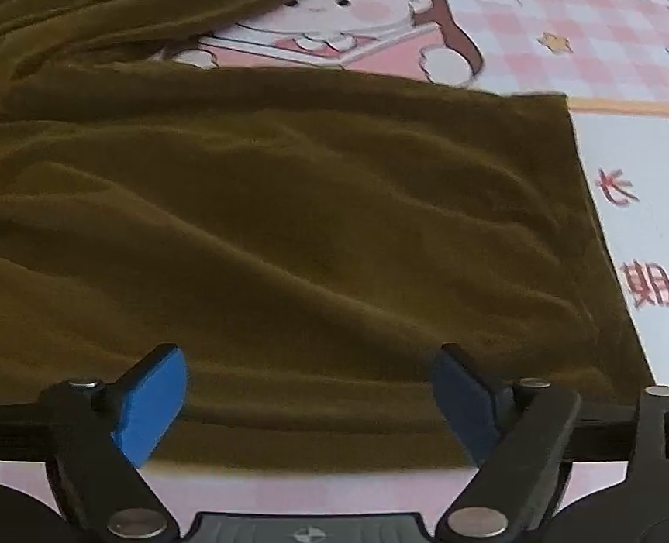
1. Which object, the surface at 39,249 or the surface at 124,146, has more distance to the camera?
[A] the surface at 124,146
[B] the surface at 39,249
[A] the surface at 124,146
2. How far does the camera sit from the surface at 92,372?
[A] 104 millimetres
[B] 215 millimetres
[B] 215 millimetres
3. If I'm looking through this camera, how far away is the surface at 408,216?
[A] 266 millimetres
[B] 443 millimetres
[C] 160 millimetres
[A] 266 millimetres
